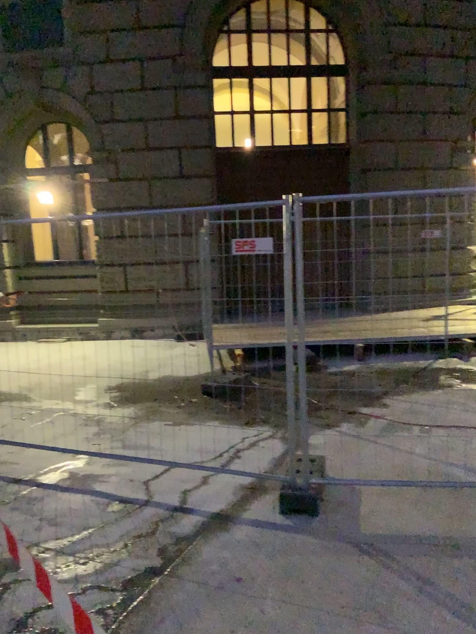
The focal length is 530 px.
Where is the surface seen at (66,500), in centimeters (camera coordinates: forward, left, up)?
(351, 113, -127)

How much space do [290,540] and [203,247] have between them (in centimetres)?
186

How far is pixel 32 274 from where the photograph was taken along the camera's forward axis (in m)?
4.08

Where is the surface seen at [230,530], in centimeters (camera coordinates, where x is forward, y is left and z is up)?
(310, 4, -130)

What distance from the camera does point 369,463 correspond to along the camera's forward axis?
3875 millimetres

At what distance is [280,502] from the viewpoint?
133 inches

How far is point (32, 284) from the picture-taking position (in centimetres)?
409

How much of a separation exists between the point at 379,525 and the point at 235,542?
85 centimetres

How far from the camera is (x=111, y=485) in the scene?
12.2 ft

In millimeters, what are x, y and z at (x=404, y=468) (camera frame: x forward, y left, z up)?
(3775, -1198, -1134)

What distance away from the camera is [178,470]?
13.0ft

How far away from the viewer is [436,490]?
11.2ft

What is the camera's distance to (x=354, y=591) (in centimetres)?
250

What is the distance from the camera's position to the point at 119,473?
393cm

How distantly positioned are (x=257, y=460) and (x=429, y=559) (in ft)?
5.27

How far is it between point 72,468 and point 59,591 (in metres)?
1.49
